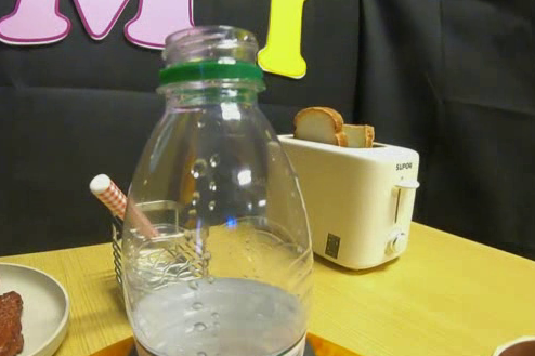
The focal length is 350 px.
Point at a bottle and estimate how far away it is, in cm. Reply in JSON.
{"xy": [217, 237], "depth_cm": 9.1}
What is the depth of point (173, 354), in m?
0.093
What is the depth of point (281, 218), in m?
0.096
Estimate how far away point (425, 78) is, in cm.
87.3
